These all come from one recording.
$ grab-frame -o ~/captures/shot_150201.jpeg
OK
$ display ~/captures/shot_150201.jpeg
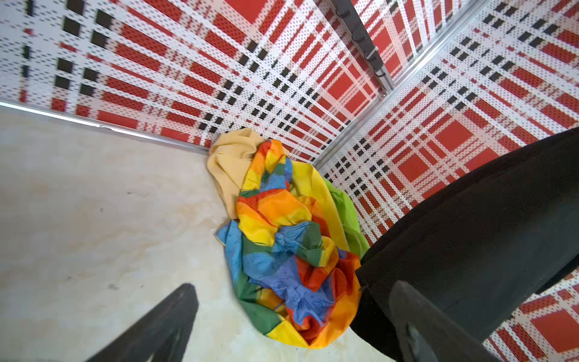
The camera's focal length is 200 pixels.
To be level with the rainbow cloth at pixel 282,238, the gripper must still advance 264 mm.
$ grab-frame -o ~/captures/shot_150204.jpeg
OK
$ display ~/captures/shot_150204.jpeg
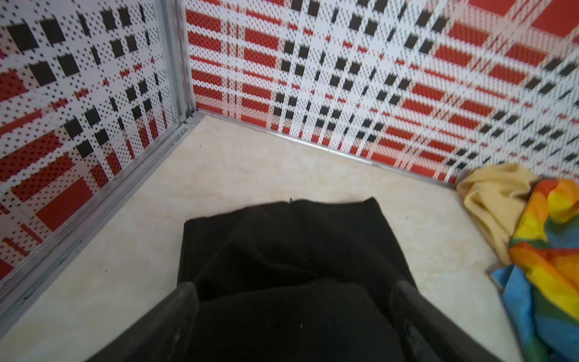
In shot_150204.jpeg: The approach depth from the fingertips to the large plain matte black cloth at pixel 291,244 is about 162 mm.
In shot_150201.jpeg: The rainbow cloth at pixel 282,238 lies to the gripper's left.
